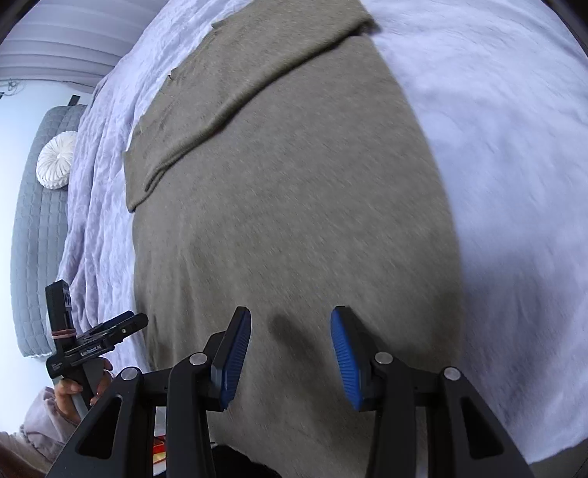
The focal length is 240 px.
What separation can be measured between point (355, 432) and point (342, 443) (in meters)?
0.01

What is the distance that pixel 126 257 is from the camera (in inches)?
14.13

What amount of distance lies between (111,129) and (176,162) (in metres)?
0.63

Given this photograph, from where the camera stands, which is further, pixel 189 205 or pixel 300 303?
pixel 189 205

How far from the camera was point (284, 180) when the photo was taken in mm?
162

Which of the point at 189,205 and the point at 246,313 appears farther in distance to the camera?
the point at 189,205

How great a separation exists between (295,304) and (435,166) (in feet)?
0.37

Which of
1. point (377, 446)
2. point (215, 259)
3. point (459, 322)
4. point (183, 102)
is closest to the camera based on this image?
point (377, 446)

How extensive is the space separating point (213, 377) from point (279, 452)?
0.454 feet

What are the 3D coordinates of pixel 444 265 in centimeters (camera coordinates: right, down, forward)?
(7.2, 1.2, 9.8)

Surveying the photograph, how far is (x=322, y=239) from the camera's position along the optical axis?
0.14m

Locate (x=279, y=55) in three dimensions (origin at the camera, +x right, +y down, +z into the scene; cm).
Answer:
(-1.3, -17.6, 17.9)

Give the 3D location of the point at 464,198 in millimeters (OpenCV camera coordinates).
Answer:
(85, -22, 96)

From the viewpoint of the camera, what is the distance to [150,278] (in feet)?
0.89

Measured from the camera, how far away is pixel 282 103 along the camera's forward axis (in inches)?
6.78

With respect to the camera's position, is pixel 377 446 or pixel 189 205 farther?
pixel 189 205

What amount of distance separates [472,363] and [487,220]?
0.07 meters

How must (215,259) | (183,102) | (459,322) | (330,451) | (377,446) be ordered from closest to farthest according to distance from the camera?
(377,446) < (459,322) < (330,451) < (215,259) < (183,102)

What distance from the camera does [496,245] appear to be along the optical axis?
84 mm

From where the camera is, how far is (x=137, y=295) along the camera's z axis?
0.956ft

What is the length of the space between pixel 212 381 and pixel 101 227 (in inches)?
27.32

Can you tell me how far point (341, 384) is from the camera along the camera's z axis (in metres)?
0.12

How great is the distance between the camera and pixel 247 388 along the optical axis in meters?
0.16
